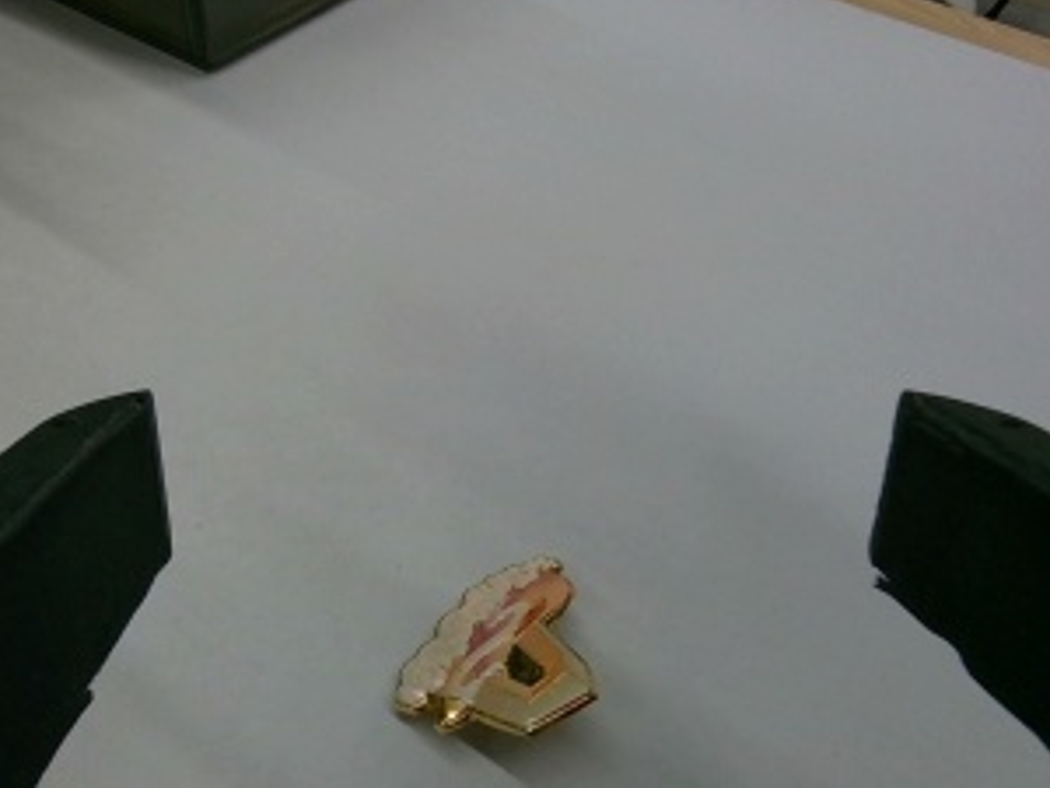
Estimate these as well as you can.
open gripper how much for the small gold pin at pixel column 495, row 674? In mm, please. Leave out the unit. 27
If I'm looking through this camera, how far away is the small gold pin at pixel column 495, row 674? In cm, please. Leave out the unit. 12.6
